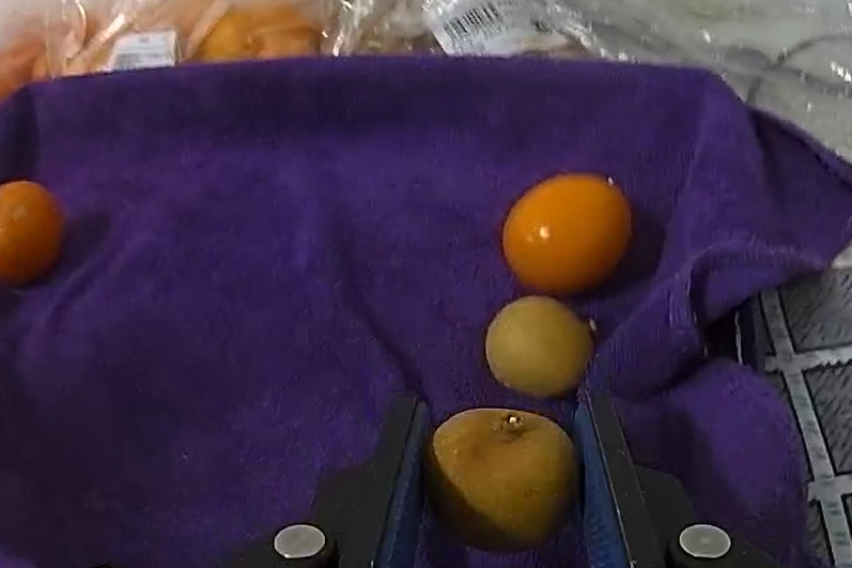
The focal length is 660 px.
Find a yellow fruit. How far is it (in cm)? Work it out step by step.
Position in the image: (539, 343)
Endpoints: (490, 327), (586, 365)
Size in the image = sqrt((586 - 490)**2 + (365 - 327)**2) = 103 px
Real size ~ 2.4 cm
Distance from the camera = focal length * real size / size in the image = 660 * 2.4 / 103 = 15.4 cm
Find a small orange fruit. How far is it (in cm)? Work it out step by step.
Position in the image: (569, 228)
Endpoints: (502, 234), (630, 234)
Size in the image = 630 - 502 = 128 px
Real size ~ 3.4 cm
Distance from the camera = focal length * real size / size in the image = 660 * 3.4 / 128 = 17.5 cm
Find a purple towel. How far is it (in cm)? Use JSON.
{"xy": [283, 251], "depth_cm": 20.3}
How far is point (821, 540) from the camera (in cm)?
12.6
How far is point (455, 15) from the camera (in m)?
0.249
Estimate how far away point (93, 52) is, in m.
0.292
